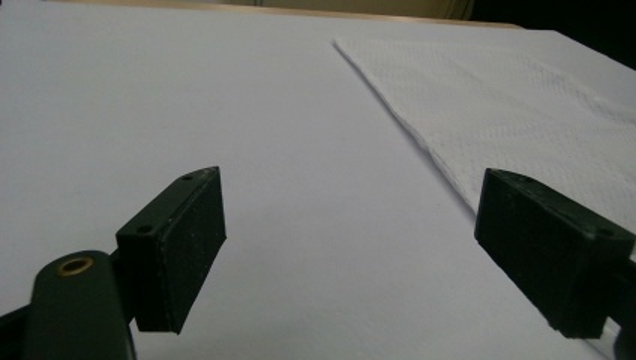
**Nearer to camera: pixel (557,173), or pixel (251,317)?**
Pixel (251,317)

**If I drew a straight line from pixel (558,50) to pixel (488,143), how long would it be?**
About 373 millimetres

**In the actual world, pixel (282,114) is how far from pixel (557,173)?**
About 231 millimetres

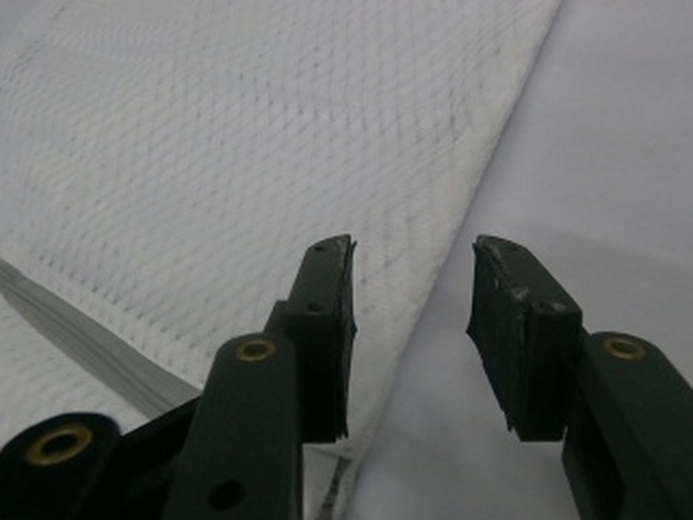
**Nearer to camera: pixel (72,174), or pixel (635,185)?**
Pixel (635,185)

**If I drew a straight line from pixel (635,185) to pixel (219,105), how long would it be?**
About 165 millimetres

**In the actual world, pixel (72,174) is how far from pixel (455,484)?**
About 216 millimetres

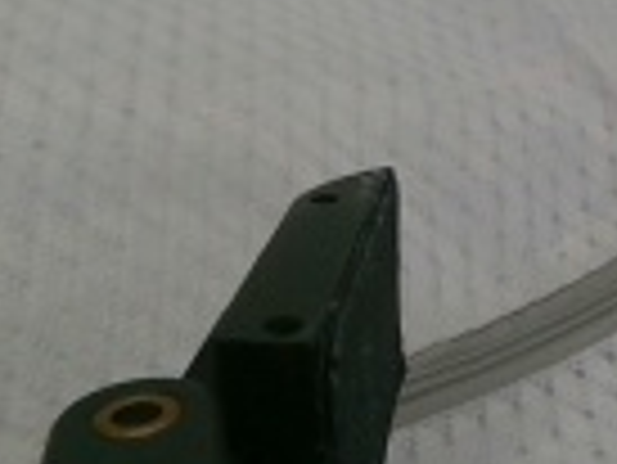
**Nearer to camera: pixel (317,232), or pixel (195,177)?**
Pixel (317,232)

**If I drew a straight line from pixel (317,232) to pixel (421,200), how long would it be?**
About 94 millimetres

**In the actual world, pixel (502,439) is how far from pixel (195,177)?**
About 72 millimetres

